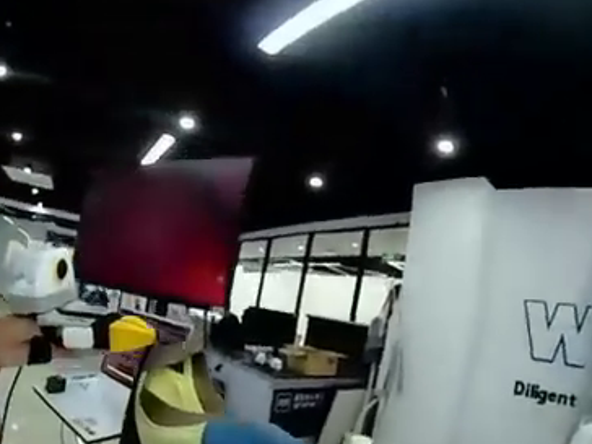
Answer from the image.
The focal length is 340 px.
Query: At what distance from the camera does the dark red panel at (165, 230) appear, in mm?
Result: 851 mm
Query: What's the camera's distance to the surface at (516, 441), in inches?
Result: 70.7 in
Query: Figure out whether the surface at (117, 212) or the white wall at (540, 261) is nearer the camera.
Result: The surface at (117, 212)
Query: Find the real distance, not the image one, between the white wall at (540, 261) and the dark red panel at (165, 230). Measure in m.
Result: 2.699 m
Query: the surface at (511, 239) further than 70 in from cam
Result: Yes
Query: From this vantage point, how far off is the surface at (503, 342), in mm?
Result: 2243 mm
